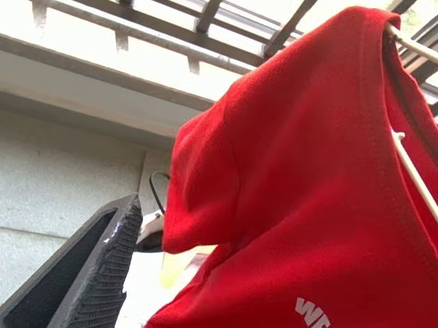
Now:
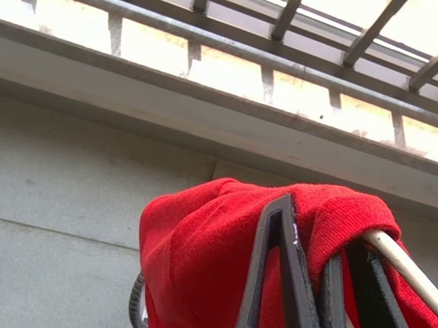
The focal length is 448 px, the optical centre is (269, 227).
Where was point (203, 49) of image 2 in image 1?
[130, 40]
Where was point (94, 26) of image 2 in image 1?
[19, 16]
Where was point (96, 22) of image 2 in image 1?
[20, 12]
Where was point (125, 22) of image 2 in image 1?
[50, 11]
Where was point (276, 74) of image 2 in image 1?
[202, 64]
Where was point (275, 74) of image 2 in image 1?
[201, 64]
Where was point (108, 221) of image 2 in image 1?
[39, 212]
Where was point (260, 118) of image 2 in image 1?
[188, 107]
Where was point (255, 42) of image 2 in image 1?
[181, 34]
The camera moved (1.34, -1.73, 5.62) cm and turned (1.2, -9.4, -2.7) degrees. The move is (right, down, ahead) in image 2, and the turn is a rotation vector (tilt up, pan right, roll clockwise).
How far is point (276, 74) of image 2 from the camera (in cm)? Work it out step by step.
Same point in image 1: (202, 64)
Lens distortion: small
Without the rotation = (202, 64) rotated by (-1.2, 9.4, 2.7) degrees = (284, 75)
Disparity in x = 284 - 276 = 8 px, too small to triangulate
Depth ≈ 77.2 cm
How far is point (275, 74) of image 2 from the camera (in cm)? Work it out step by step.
Same point in image 1: (201, 64)
Lens distortion: small
Without the rotation = (201, 64) rotated by (-1.2, 9.4, 2.7) degrees = (283, 75)
Disparity in x = 283 - 275 = 8 px, too small to triangulate
Depth ≈ 77.1 cm
